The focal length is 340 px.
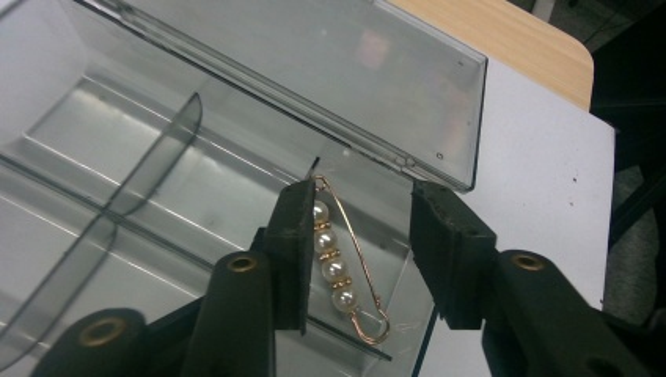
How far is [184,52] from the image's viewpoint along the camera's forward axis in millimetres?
130

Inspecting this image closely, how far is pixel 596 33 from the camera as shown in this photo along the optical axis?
4.435 ft

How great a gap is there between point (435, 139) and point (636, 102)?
0.996 meters

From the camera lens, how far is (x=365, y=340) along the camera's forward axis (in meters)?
0.140

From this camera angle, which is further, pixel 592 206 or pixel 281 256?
pixel 592 206

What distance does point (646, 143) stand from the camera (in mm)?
881

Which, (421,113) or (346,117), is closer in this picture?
(346,117)

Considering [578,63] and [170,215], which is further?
[578,63]

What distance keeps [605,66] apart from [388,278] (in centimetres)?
103.6

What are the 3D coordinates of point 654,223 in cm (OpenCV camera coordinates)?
(97.5, 10.9, 102.8)

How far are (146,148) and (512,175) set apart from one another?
195 mm

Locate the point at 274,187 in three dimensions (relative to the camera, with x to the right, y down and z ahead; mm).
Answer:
(-28, 0, 163)

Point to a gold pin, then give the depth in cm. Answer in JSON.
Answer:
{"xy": [333, 272], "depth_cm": 15.1}

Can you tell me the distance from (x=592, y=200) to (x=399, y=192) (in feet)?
0.468

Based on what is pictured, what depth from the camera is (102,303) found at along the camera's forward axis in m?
0.133

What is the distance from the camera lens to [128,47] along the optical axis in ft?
0.456

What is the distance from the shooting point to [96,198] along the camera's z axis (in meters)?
0.144

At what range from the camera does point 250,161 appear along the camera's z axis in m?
0.165
